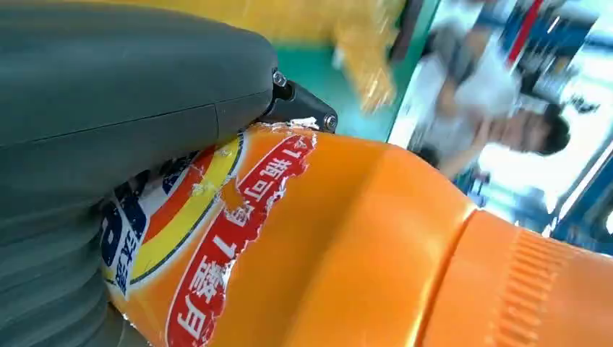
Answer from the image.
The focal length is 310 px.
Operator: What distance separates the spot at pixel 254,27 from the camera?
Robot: 311 mm
